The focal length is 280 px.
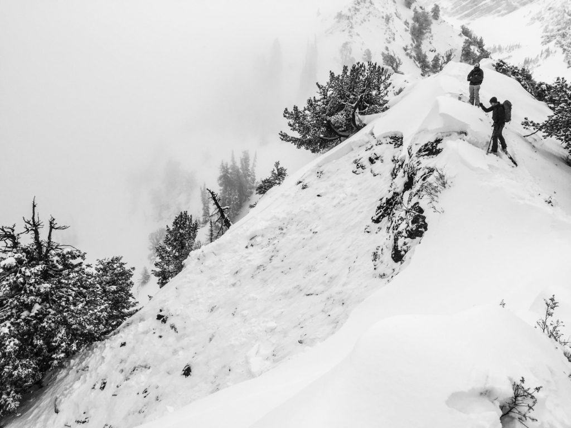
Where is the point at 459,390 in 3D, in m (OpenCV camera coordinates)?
(1.58, 1.60, 2.55)

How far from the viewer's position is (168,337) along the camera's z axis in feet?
37.4

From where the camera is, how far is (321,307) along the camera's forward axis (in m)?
8.98

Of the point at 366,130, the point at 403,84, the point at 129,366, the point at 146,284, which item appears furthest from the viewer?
the point at 146,284

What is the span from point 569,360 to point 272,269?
932 centimetres

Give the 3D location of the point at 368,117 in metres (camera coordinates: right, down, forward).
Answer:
(5.24, -6.08, 17.84)

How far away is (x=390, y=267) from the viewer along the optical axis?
817 centimetres

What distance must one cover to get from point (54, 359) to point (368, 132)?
1876 centimetres

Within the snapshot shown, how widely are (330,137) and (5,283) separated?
757 inches

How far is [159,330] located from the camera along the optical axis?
11.8 metres

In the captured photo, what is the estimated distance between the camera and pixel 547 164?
388 inches

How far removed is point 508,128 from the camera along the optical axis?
11.2 m

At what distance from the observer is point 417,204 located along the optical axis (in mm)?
8688

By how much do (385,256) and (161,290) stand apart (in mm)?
10890

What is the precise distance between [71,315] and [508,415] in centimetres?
1645

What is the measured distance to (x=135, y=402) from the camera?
32.0 ft

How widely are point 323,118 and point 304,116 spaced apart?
1470mm

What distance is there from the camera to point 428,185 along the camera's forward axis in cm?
874

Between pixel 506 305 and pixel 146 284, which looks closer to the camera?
pixel 506 305

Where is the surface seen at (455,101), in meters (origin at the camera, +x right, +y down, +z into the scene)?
(6.85, -4.54, 11.34)

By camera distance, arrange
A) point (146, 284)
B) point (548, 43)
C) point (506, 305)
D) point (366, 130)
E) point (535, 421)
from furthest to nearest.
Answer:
point (548, 43) > point (146, 284) > point (366, 130) > point (506, 305) > point (535, 421)

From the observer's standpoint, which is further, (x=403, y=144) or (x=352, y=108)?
(x=352, y=108)
